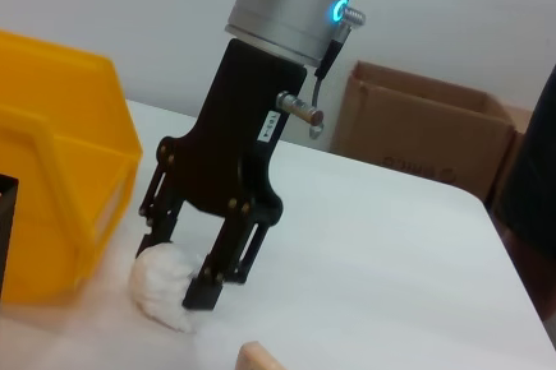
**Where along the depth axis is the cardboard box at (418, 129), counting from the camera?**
Approximately 255.5 cm

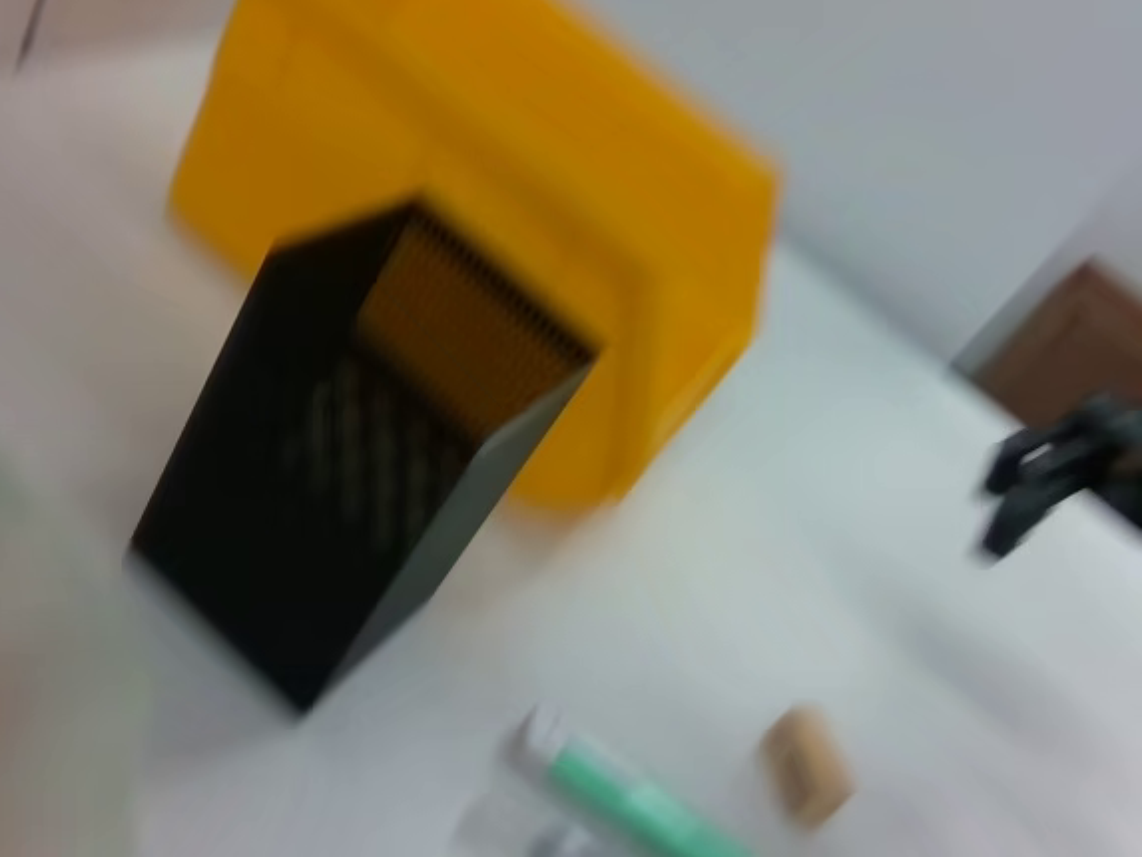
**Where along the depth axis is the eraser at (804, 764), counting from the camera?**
Approximately 43.2 cm

